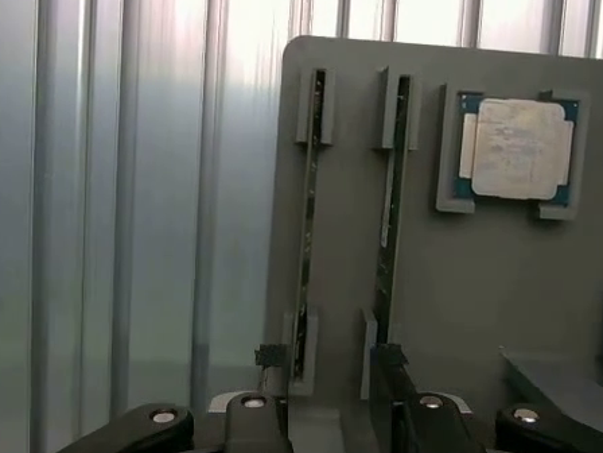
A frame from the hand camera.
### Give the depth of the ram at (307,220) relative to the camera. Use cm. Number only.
24.2

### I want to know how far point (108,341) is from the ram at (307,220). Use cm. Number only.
11.6

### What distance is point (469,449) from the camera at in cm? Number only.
9.0

